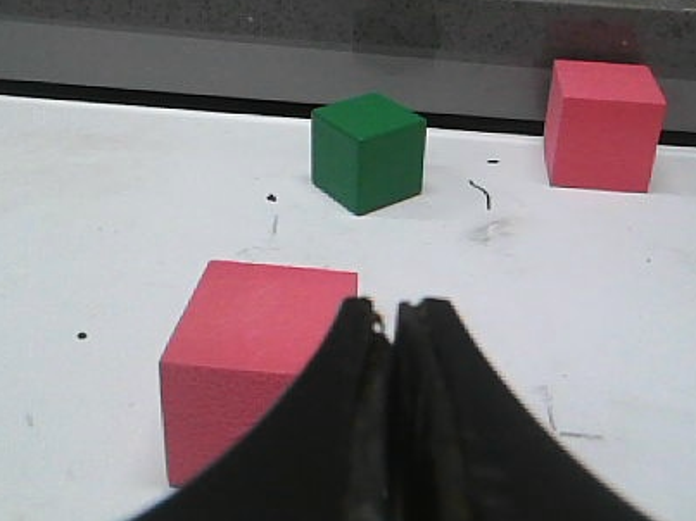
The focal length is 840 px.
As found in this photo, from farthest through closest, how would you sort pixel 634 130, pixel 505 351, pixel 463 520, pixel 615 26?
pixel 615 26, pixel 634 130, pixel 505 351, pixel 463 520

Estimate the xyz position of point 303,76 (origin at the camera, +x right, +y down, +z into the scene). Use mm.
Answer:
(-31, -125, 569)

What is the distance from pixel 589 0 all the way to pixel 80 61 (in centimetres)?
34.5

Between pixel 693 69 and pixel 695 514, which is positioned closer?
pixel 695 514

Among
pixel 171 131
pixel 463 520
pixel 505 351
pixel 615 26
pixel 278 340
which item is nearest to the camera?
pixel 463 520

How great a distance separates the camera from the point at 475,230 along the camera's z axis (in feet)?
1.530

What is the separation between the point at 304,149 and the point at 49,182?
15.2 centimetres

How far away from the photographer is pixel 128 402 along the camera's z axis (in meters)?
0.357

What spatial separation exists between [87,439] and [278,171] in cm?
22.0

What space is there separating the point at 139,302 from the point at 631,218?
273 millimetres

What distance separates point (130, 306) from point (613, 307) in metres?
0.231

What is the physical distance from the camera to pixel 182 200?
0.487 meters

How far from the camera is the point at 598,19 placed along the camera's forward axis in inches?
20.23

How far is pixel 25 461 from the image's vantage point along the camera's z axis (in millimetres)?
332

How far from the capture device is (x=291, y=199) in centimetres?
49.1

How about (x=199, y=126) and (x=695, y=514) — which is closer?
(x=695, y=514)

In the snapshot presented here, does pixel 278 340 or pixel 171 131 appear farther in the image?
pixel 171 131

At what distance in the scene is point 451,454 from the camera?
0.269 feet

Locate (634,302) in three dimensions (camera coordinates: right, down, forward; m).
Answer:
(0.141, 0.021, 0.415)

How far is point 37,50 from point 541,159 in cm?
35.0

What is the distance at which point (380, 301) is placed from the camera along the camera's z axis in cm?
41.4

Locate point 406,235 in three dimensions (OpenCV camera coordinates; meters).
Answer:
(0.032, -0.014, 0.460)

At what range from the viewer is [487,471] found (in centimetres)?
7.7
